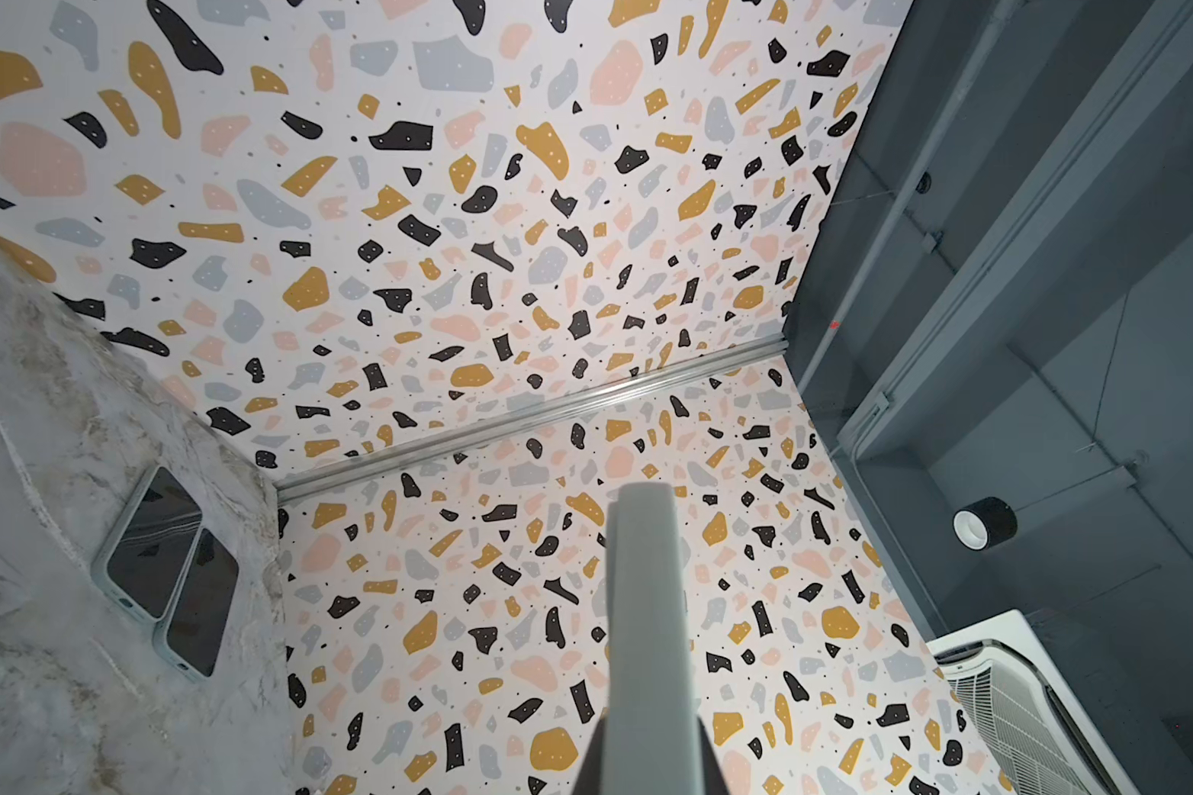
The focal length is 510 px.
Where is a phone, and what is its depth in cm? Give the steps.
Pixel: (142, 558)
Opposite edges: (116, 524), (185, 562)
Size in pixels = √((185 - 116)² + (562 - 524)²) = 79 px
Real size ≈ 7.2 cm
Depth = focal length × real size / size in pixels = 510 × 7.2 / 79 = 46.5 cm
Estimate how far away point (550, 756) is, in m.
0.733
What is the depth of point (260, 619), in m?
0.645
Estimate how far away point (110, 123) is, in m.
0.416
